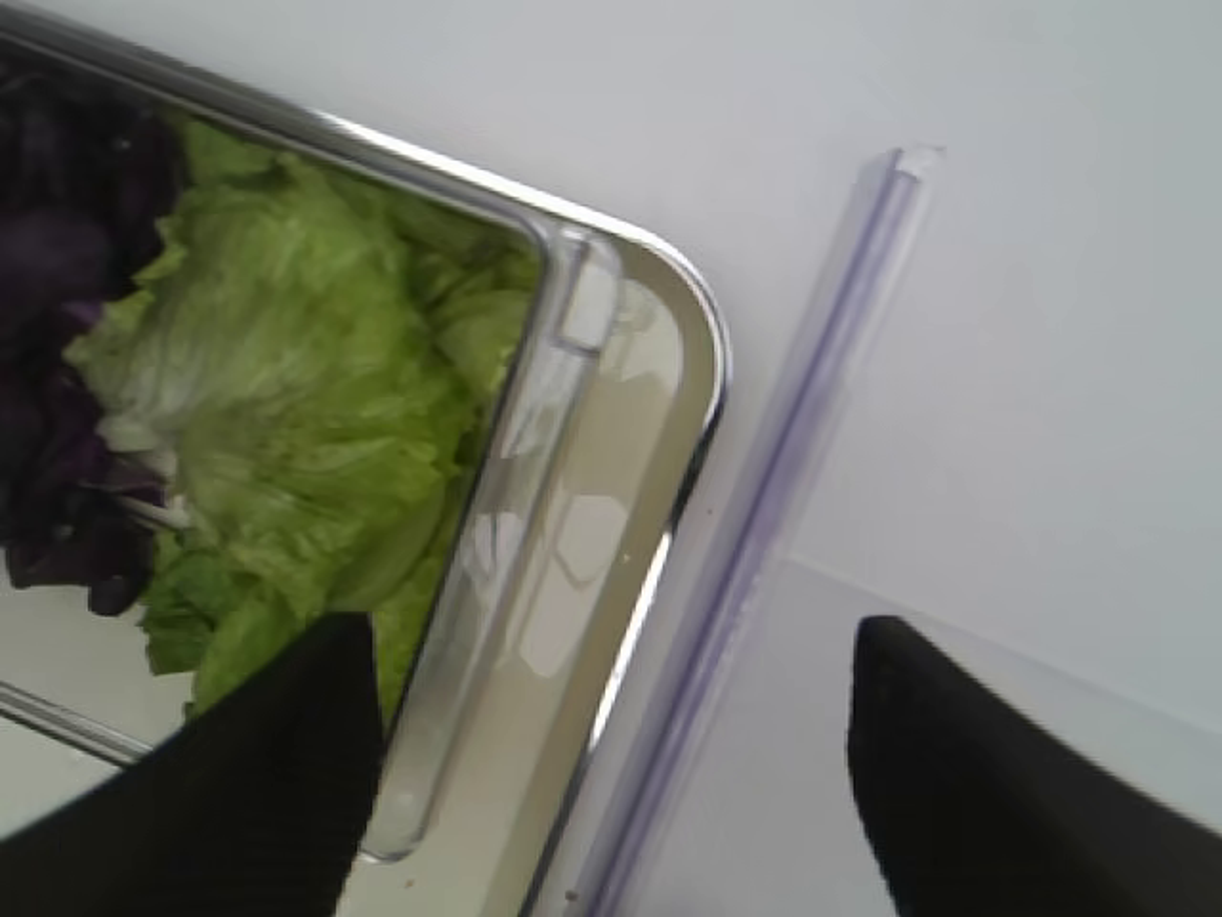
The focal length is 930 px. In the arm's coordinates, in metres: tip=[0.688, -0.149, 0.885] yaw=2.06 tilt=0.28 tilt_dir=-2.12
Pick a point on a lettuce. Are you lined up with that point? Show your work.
Lettuce: at (289, 381)
Spot straight below the gripper: (674, 505)
Offset right in the picture ≈ -0.079 m
Offset up in the picture ≈ 0.032 m
Picture right, in the arm's axes = (cos(yaw), sin(yaw)) = (cos(2.06), sin(2.06)) = (-0.470, 0.883)
Picture up, in the arm's axes = (-sin(yaw), cos(yaw)) = (-0.883, -0.470)
Move = offset right × picture right + offset up × picture up = -0.079 × (-0.470, 0.883) + 0.032 × (-0.883, -0.470) = (0.009, -0.085) m
New position = tip + move = (0.688, -0.149) + (0.009, -0.085) = (0.697, -0.234) m
Length of the move = √(0.009² + (-0.085)²) = 0.085 m
Lined up (within 0.02 m)? 0.085 ≥ 0.02, so no
